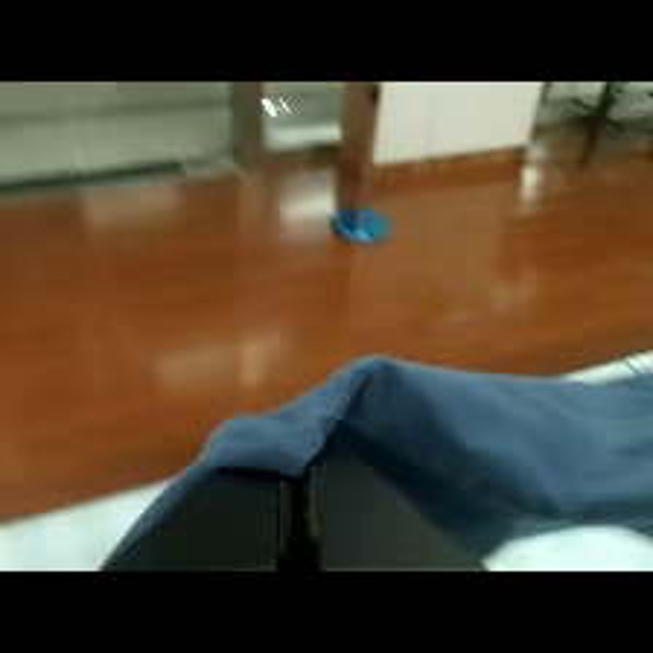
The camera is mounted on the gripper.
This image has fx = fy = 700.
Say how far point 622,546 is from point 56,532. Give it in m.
About 0.674 m.

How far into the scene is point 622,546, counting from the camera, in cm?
About 84.1 cm.

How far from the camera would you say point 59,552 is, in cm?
About 80.4 cm.

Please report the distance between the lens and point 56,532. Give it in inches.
About 32.5 in.

